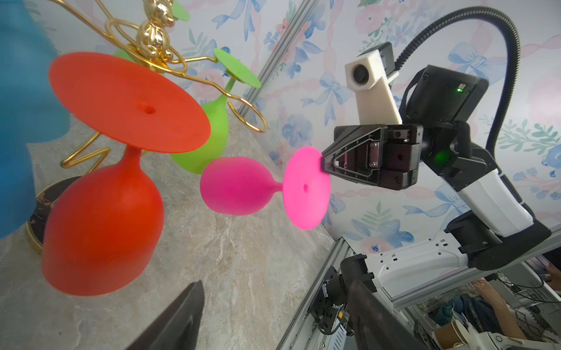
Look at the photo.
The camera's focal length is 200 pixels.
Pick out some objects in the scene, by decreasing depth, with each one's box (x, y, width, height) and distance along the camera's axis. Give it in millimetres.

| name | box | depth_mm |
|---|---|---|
| green plastic goblet | [171, 49, 90, 125] | 322 |
| red plastic goblet | [42, 52, 168, 244] | 139 |

